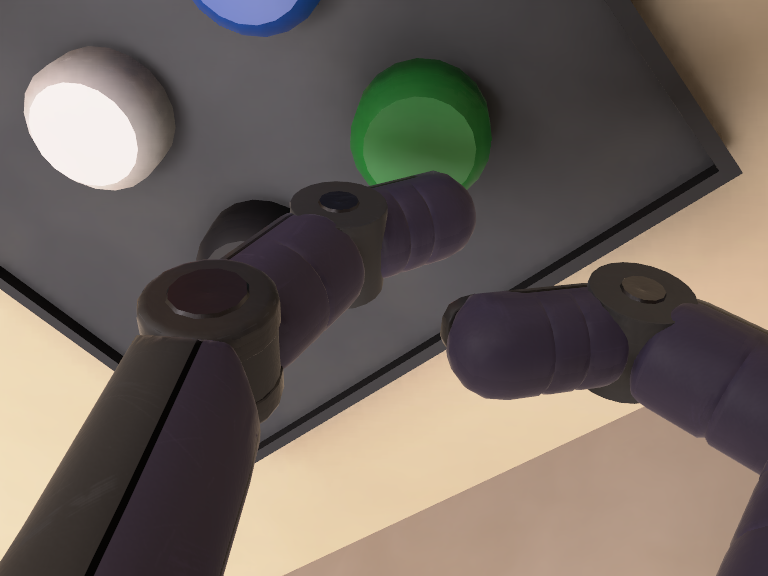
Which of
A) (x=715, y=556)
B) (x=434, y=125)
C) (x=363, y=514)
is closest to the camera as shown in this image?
(x=434, y=125)

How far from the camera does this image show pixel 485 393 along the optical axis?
98mm

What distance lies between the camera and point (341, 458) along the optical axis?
26.2cm

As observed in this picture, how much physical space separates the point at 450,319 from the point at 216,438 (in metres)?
0.042

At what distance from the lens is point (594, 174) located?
17.3cm

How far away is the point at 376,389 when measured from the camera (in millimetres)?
219

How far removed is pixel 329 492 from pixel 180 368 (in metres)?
0.209

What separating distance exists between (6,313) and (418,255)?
0.177 metres

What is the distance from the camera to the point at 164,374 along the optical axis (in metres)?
0.078

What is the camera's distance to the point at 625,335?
0.320ft

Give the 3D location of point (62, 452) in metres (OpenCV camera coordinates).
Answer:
(-0.132, 0.068, 0.275)

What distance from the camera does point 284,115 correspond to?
17.1cm

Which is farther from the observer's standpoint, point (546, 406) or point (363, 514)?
point (363, 514)

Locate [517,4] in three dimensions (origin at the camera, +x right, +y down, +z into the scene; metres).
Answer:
(0.030, -0.064, 0.151)

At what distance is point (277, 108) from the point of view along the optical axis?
0.170 m

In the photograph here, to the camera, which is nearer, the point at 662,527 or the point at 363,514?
the point at 363,514

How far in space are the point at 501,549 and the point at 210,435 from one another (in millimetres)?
1147

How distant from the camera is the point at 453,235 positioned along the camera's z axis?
0.412 feet

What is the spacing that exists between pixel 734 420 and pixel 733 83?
111 mm

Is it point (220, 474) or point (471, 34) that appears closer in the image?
point (220, 474)

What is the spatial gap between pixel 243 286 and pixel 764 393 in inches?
2.78

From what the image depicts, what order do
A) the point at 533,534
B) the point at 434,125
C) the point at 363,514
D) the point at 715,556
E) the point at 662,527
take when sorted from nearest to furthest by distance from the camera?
the point at 434,125 → the point at 363,514 → the point at 715,556 → the point at 662,527 → the point at 533,534

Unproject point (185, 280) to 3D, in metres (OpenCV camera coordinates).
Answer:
(-0.028, -0.001, 0.094)
